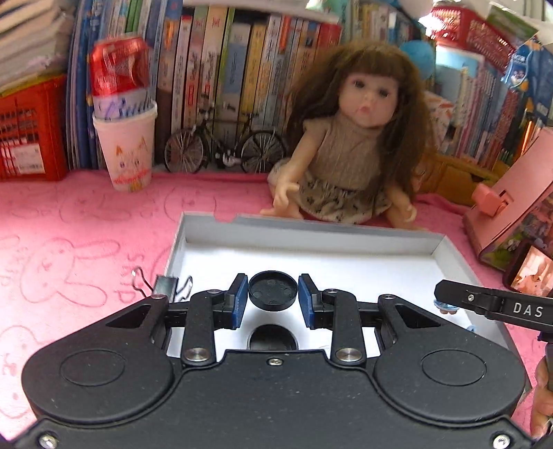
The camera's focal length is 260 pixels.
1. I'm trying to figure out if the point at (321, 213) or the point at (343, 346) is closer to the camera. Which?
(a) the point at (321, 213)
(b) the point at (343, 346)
(b)
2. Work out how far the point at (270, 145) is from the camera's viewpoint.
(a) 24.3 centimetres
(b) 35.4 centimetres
(b)
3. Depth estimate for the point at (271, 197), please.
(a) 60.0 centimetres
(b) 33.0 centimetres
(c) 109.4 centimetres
(b)
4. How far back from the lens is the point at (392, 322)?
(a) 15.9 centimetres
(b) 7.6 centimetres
(b)
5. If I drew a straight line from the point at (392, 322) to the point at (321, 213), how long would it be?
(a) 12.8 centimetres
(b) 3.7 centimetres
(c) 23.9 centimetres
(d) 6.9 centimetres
(c)
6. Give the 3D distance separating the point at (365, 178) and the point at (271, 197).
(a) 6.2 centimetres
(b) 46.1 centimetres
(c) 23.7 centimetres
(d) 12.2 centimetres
(d)
